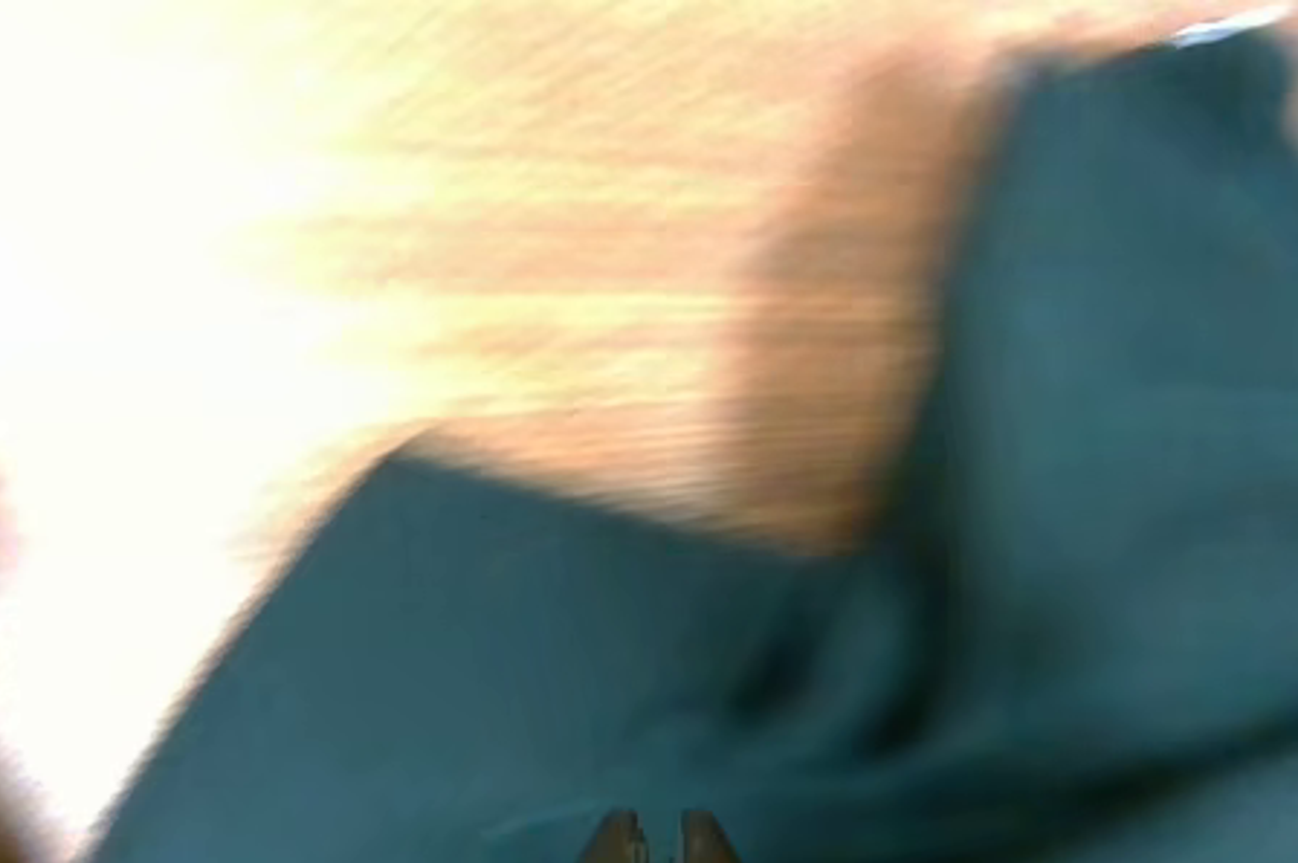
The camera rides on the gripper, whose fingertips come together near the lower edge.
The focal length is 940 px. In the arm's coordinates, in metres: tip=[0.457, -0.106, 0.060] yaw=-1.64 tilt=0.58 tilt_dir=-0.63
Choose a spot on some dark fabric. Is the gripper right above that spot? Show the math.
Dark fabric: at (1134, 748)
Spot straight below the gripper: (535, 735)
Error right in the image ≈ 0.133 m
Error up in the image ≈ -0.012 m
Image right, in the arm's axes = (cos(yaw), sin(yaw)) = (cos(-1.64), sin(-1.64)) = (-0.069, -0.998)
Image up, in the arm's axes = (-sin(yaw), cos(yaw)) = (0.998, -0.069)
Move = error right * image right + error up * image up = 0.133 * (-0.069, -0.998) + (-0.012) * (0.998, -0.069) = (-0.021, -0.132) m
Goal = tip + move = (0.457, -0.106) + (-0.021, -0.132) = (0.436, -0.238) m
Distance to move = sqrt((-0.021)^2 + (-0.132)^2) = 0.134 m
Lined up (within 0.02 m)? 0.134 >= 0.02, so no
